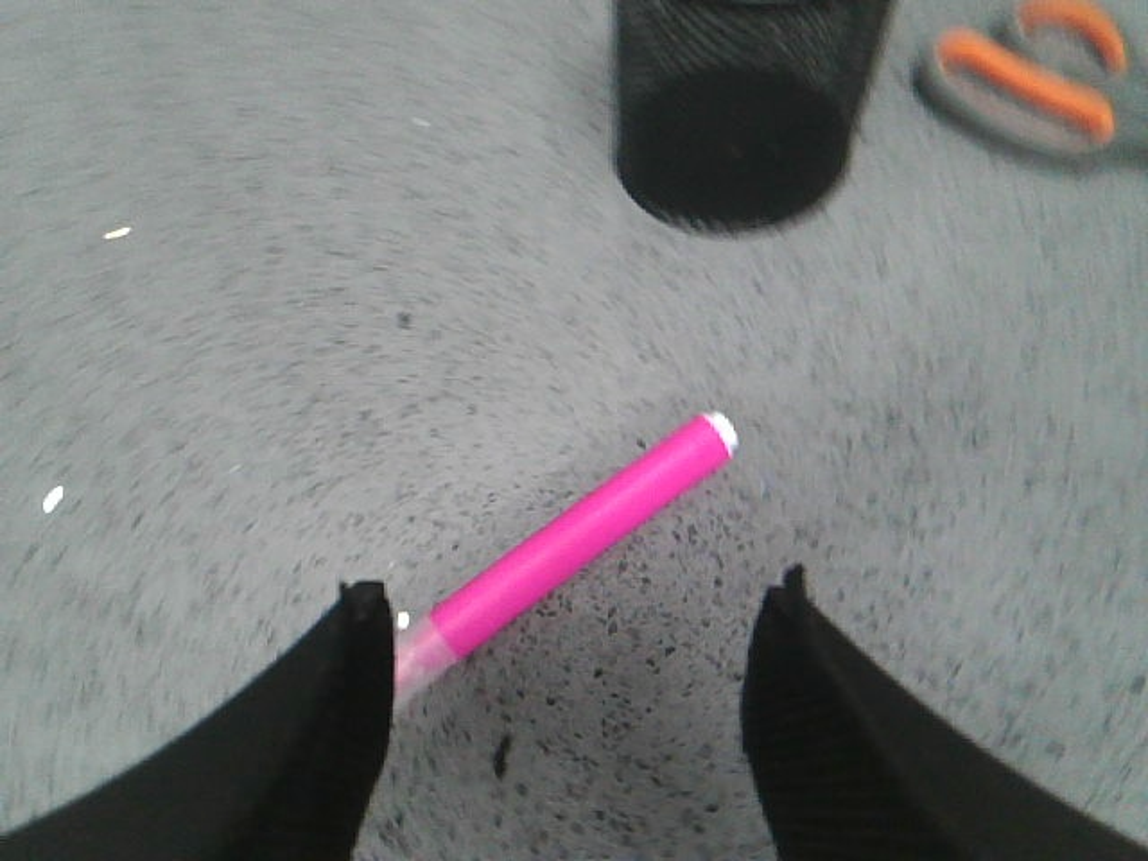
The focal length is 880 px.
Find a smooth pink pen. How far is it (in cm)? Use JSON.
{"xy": [700, 447], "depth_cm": 24.4}
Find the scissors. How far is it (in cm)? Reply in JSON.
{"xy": [1066, 97], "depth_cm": 29.6}
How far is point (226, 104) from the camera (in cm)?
34.8
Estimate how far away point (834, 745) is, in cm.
8.4
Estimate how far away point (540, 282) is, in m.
0.29
